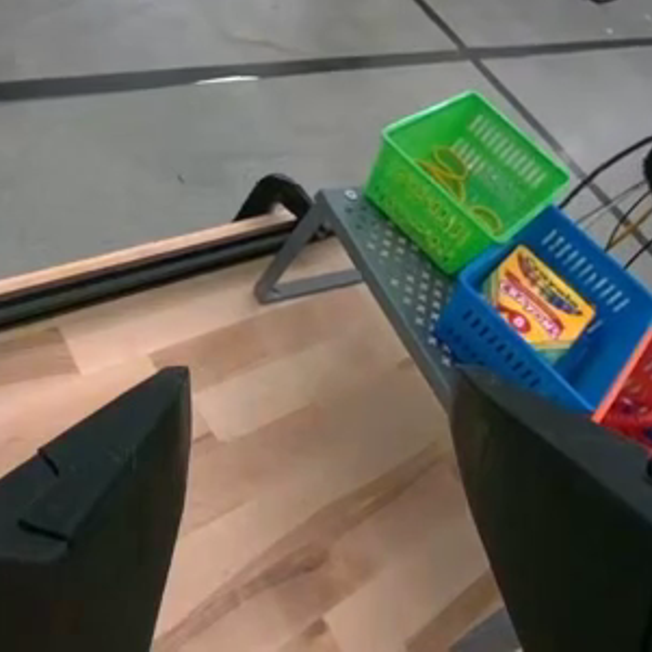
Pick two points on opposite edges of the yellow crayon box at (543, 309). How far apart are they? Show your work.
Real size ≈ 7.3 cm
Edges: (496, 267), (577, 339)
Size in pixels = sqrt((577 - 496)^2 + (339 - 267)^2) = 108 px
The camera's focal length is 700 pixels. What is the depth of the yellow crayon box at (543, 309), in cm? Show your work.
Depth = focal length * real size / size in pixels = 700 * 7.3 / 108 = 47.3 cm
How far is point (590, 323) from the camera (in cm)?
52.1
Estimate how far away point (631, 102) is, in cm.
365.3
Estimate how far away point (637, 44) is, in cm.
421.4
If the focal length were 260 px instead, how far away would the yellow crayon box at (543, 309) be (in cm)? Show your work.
Depth = focal length * real size / size in pixels = 260 * 7.3 / 108 = 17.6 cm
